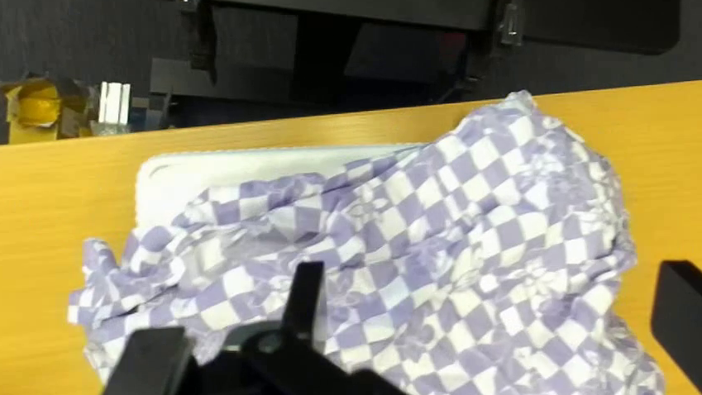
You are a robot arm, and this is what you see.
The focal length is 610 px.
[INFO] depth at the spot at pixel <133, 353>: 107 mm.
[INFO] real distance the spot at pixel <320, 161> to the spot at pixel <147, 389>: 265 mm.
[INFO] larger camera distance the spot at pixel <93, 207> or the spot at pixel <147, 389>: The spot at pixel <93, 207>.
